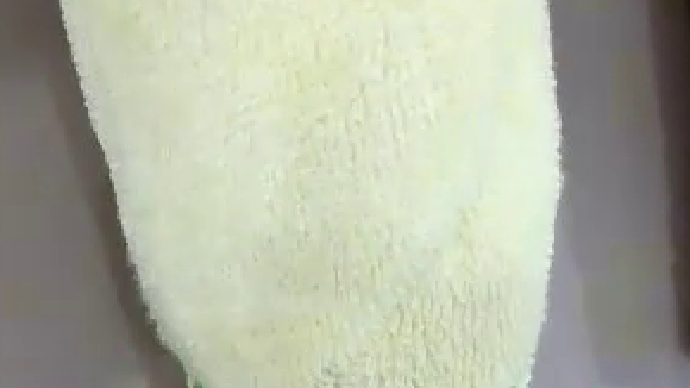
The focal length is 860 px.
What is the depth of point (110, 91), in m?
0.108
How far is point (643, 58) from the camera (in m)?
0.243
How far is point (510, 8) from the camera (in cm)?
10.9
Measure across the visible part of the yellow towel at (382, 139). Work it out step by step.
True size ≈ 6.3 cm
Edges: (107, 167), (557, 122)
Size in the image = √((557 − 107)² + (167 − 122)²) = 452 px
